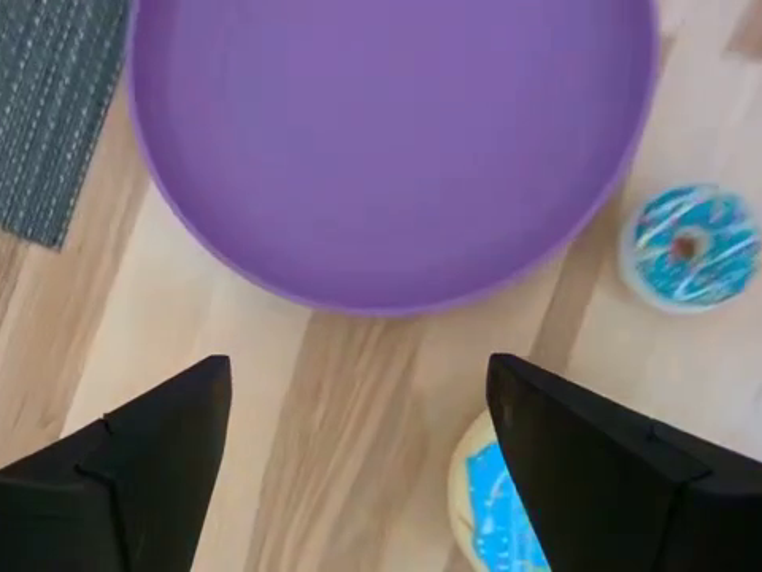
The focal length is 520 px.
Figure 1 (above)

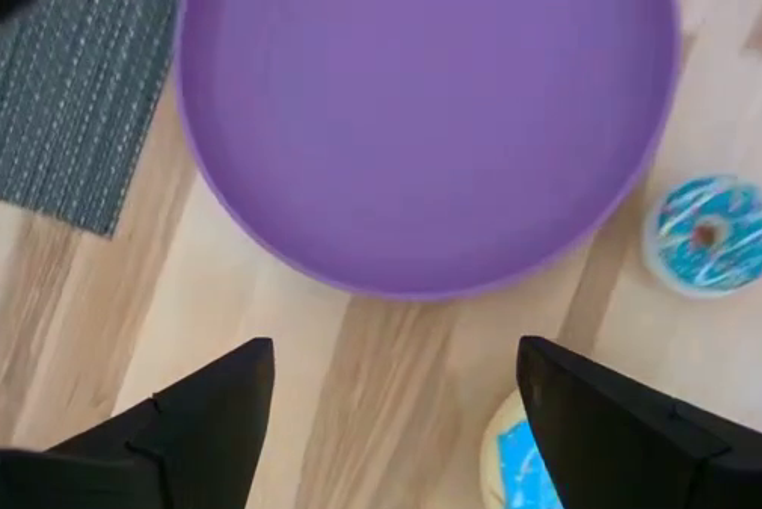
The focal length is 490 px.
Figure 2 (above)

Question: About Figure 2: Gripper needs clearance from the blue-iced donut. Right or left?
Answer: Left.

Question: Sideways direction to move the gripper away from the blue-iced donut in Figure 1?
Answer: Left.

